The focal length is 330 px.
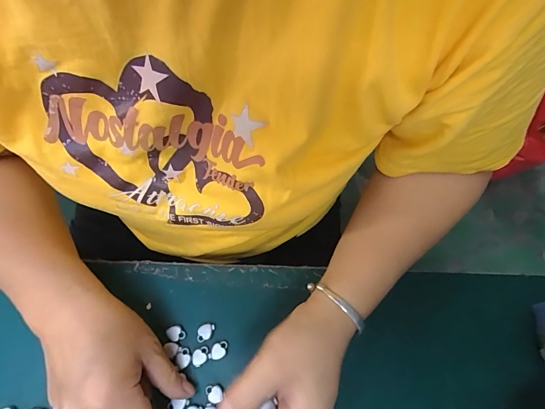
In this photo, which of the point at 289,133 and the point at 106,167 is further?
the point at 106,167

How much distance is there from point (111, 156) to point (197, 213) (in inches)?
2.71

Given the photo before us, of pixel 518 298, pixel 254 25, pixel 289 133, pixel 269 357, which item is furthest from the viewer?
pixel 518 298

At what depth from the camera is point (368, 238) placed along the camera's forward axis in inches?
10.82

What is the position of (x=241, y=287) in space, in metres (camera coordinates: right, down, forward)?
(-0.030, 0.080, 0.315)

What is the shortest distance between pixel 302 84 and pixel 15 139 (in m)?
0.190

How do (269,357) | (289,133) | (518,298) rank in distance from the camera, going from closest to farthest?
1. (289,133)
2. (269,357)
3. (518,298)

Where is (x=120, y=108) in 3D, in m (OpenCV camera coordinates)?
(-0.093, -0.058, 0.201)

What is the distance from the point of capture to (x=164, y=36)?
161 mm

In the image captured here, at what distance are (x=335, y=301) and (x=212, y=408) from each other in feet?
0.457

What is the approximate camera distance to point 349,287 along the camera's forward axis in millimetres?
278

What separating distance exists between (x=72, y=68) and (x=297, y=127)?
0.128 meters

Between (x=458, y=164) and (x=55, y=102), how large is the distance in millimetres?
276

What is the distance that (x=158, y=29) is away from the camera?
0.526 feet

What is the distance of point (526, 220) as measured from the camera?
1151 millimetres

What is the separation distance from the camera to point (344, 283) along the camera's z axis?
281mm

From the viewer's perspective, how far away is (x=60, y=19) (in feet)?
0.530

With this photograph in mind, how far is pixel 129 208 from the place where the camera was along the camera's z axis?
0.254 meters

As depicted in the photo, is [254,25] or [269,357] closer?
[254,25]

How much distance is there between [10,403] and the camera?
27.2 centimetres

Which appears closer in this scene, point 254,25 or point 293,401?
point 254,25

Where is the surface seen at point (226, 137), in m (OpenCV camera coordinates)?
(-0.028, -0.041, 0.200)

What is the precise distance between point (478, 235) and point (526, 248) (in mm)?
156
